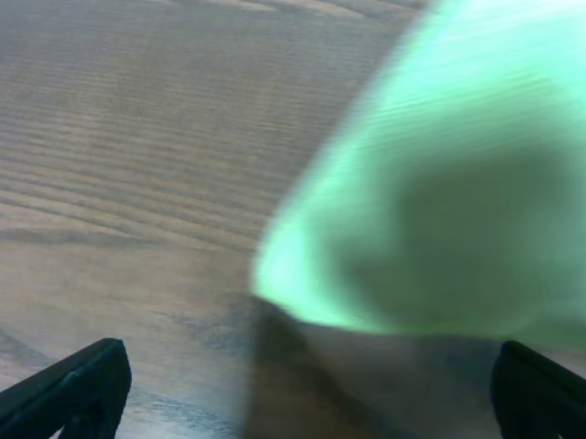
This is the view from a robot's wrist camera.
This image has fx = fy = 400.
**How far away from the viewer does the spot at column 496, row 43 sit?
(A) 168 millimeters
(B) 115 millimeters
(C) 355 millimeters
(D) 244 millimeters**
D

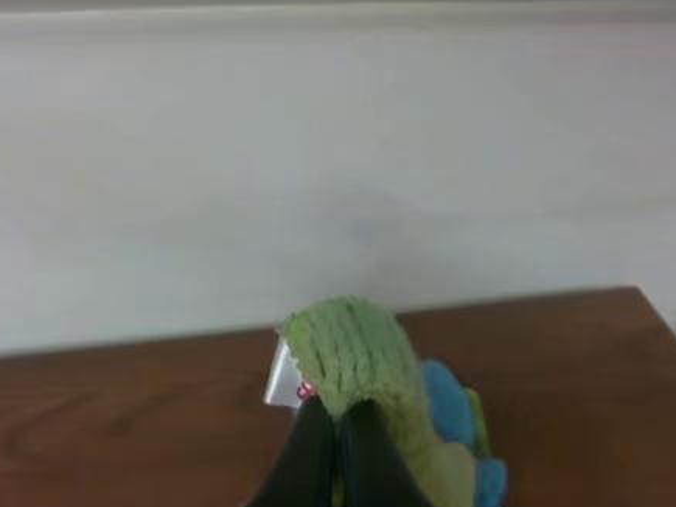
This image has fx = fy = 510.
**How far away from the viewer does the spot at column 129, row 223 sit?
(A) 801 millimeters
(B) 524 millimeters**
B

